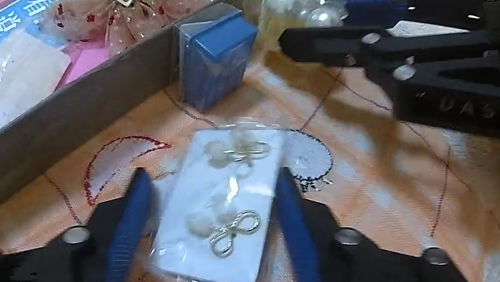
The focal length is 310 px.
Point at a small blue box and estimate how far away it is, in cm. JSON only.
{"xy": [216, 55], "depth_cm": 12.4}
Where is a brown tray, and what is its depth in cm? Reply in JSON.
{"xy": [8, 154], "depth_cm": 9.8}
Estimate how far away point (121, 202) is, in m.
0.094
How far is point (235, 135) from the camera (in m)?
0.124
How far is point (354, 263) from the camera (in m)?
0.064
